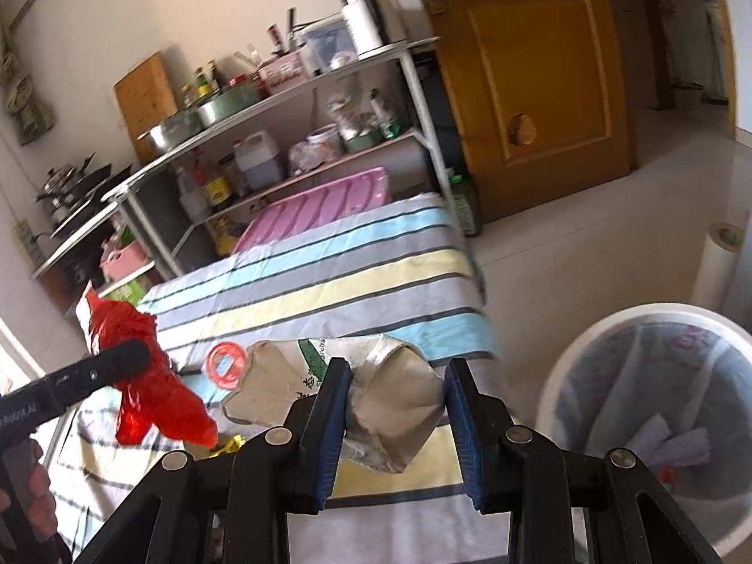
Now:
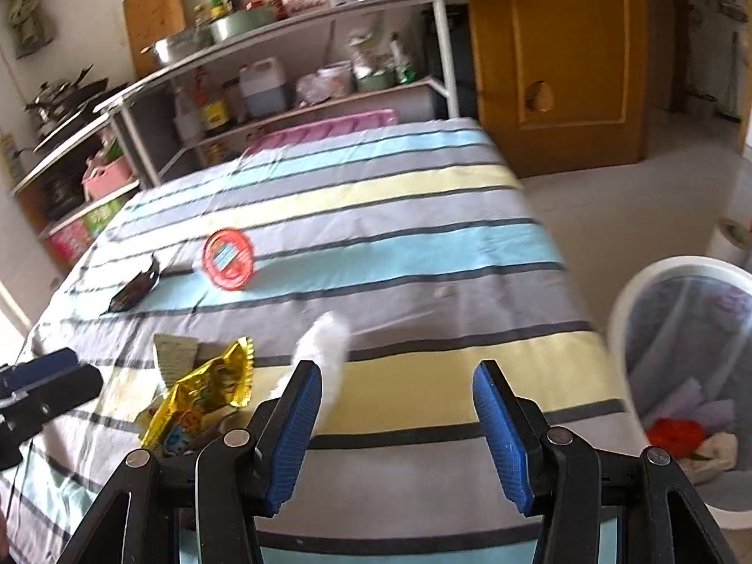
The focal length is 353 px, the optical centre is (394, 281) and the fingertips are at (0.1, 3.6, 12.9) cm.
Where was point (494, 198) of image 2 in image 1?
[438, 288]
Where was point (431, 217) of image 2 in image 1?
[382, 316]
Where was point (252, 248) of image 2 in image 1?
[245, 355]
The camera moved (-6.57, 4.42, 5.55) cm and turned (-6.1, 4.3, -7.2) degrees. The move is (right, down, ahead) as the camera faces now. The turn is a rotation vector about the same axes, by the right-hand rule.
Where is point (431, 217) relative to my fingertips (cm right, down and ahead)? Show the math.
Match in image 1: (382, 316)
Lens distortion: small
With the camera's turn undone = (382, 316) rotated by (6.1, -4.3, 7.2) degrees = (354, 275)
Disparity in x = 354 - 431 = -77 px
Pixels from centre = 354 - 394 = -40 px
Depth = (focal length × move right - pixels from centre × move ahead) / disparity = (353 × (-6.57) - (-40) × 5.55) / (-77) = (-2319.21 - (-222)) / (-77) = -2097.21 / (-77) = 27.2 cm
Right of the camera ≈ 2.9 cm
Down from the camera ≈ -5.1 cm
Offset = (right, down, depth) - fingertips = (2.9, -5.1, 27.2) - (0.1, 3.6, 12.9) = (2.8, -8.7, 14.3) cm
Between the fingers? no
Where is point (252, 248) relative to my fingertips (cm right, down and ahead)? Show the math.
Match in image 1: (245, 355)
Lens distortion: too large to triangulate
Estimated depth ≈ 26.3 cm
Right of the camera ≈ -11.2 cm
Down from the camera ≈ -2.6 cm
Offset = (right, down, depth) - fingertips = (-11.2, -2.6, 26.3) - (0.1, 3.6, 12.9) = (-11.3, -6.2, 13.4) cm
Between the fingers? no
